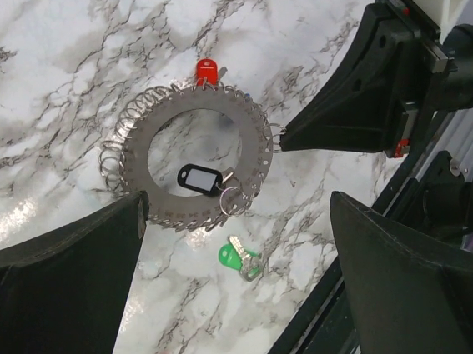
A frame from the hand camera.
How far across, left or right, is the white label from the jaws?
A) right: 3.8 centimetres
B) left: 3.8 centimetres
B) left: 3.8 centimetres
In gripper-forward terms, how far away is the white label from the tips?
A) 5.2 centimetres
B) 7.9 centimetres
B) 7.9 centimetres
